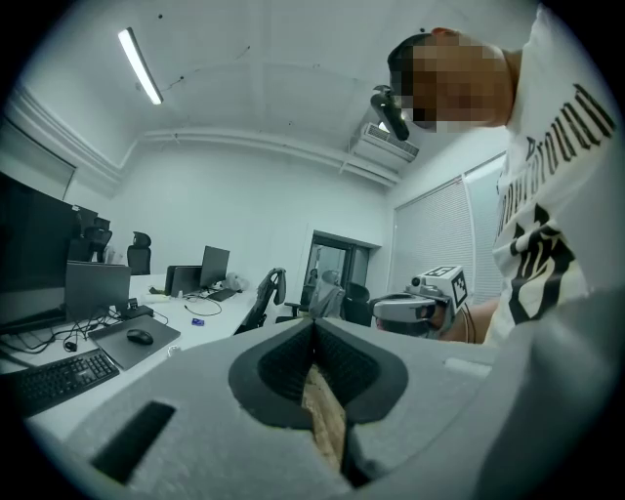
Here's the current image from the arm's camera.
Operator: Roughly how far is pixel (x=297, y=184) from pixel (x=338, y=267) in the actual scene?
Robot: 5.2 feet
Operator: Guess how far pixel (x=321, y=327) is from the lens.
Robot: 0.3 feet
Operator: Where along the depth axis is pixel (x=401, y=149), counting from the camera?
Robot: 5.8 feet
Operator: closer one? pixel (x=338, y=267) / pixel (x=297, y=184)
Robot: Pixel (x=297, y=184)
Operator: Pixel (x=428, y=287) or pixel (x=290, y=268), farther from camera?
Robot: Pixel (x=290, y=268)
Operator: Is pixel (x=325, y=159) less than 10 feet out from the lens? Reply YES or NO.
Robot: YES
